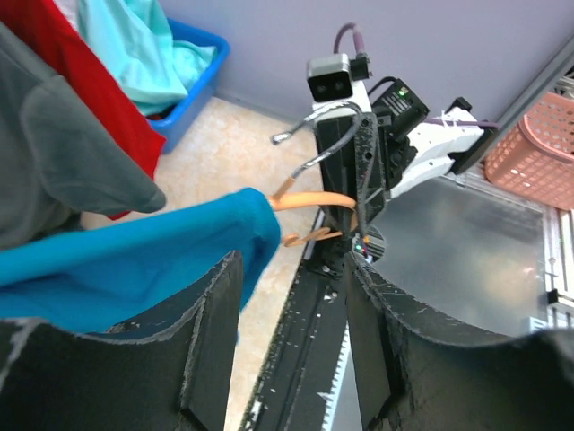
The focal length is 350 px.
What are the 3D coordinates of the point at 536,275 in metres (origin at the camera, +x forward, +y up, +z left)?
(0.756, -0.129, -0.535)

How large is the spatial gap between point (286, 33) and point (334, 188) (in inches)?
20.65

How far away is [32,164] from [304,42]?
0.556 metres

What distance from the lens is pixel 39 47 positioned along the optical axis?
32.0 cm

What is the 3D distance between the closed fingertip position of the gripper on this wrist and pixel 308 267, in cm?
53.7

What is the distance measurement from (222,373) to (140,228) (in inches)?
3.49

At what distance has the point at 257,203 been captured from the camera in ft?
0.651

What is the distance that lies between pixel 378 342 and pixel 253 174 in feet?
2.323

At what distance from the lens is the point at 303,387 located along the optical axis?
57.4cm

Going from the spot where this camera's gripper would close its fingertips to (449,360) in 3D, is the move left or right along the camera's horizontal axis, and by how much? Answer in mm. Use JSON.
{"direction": "right", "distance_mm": 21}

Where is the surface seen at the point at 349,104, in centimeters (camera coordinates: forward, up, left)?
(35.7, 11.4, -5.9)

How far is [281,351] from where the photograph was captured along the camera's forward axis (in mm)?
600

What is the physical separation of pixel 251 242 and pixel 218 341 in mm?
108

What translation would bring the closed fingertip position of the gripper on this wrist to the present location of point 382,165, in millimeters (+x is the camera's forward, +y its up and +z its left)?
(222, 72, -95)

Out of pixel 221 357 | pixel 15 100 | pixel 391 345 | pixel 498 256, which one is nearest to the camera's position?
pixel 391 345

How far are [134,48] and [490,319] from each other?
33.53 inches

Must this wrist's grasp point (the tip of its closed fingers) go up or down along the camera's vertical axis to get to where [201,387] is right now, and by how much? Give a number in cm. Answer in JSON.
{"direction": "down", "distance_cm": 2.2}

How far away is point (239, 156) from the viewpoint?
79.5cm

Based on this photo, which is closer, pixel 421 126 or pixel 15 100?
pixel 15 100

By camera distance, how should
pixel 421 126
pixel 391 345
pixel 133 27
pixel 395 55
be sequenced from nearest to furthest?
pixel 391 345, pixel 421 126, pixel 133 27, pixel 395 55

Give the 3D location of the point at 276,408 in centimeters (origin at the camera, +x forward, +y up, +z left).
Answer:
(55.6, -30.6, 2.4)

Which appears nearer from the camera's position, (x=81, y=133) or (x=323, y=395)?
(x=81, y=133)

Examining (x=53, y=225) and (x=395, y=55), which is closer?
(x=53, y=225)

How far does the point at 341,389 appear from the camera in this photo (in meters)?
0.581

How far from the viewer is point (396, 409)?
0.073 meters

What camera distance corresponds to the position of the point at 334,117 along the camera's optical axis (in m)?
0.356

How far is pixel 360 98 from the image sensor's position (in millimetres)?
362
